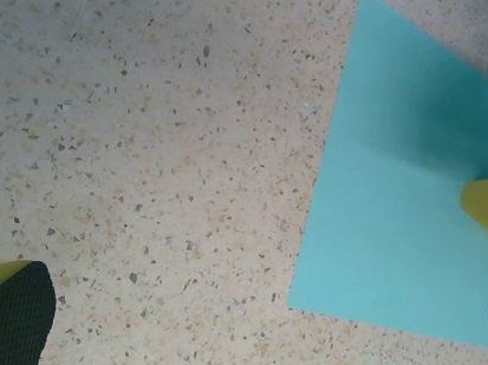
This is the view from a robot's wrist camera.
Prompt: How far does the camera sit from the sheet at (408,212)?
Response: 0.288 meters

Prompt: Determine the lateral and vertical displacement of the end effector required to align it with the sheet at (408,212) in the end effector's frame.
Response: Right: 0.085 meters; down: 0.112 meters

